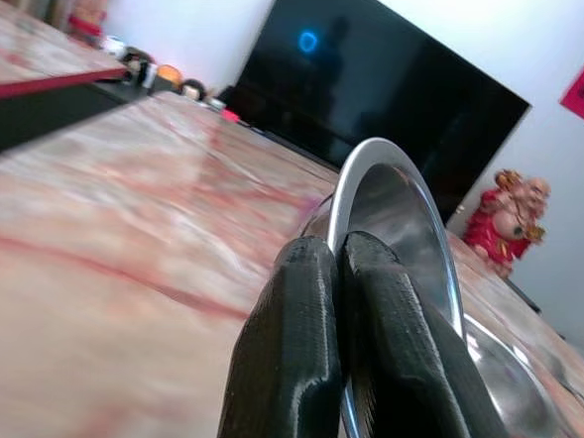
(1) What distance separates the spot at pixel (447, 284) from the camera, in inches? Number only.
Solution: 7.2
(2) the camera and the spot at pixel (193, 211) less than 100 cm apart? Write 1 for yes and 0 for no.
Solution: 1
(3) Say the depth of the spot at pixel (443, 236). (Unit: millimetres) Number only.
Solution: 186
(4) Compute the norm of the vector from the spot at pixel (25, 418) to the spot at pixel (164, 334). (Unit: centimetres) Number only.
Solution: 8.8
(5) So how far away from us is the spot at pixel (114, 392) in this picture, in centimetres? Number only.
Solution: 19.8
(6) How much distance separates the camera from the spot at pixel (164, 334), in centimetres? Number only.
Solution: 25.0
